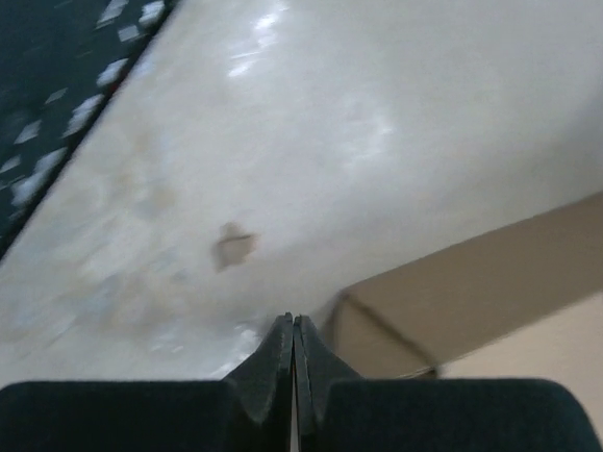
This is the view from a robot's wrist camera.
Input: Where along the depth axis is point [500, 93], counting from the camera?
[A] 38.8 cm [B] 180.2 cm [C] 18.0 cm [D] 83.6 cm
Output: [C]
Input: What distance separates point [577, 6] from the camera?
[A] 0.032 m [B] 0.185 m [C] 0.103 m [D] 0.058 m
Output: [B]
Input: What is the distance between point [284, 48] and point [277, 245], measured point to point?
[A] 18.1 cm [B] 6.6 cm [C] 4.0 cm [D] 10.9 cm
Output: [B]
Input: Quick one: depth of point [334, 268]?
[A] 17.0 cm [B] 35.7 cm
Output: [A]
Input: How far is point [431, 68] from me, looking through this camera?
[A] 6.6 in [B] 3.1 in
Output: [A]
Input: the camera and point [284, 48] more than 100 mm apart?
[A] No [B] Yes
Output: [B]
